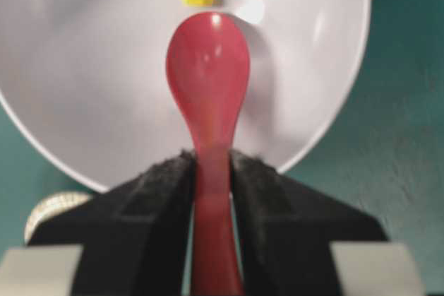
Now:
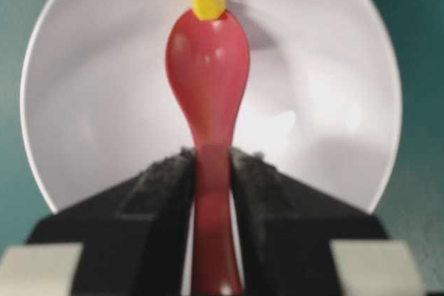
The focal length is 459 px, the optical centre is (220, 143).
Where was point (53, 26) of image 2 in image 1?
out of view
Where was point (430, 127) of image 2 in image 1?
[409, 32]
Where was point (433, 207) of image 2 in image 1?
[407, 116]
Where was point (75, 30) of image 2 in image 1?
out of view
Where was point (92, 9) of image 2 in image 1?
out of view
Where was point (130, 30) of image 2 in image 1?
out of view
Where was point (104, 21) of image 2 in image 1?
out of view
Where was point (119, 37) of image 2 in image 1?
out of view
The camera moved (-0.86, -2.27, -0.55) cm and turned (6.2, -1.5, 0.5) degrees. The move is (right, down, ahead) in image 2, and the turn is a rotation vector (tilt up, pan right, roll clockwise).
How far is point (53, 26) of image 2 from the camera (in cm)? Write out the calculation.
In image 1: out of view, so can't triangulate
Depth by eye: about 19.0 cm
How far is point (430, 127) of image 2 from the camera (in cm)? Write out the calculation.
In image 1: (409, 32)
Lens distortion: small
Corrected for the turn = (409, 32) rotated by (-6.2, 1.5, -0.5) degrees = (418, 81)
Disparity in y = 81 - 127 = -46 px
Pixels from centre = 81 - 143 = -62 px
Depth = (focal length * move down - pixels from centre * move ahead) / disparity = (459 * (-2.27) - (-62) * (-0.55)) / (-46) = (-1041.93 - 34.1) / (-46) = -1076.03 / (-46) = 23.4 cm
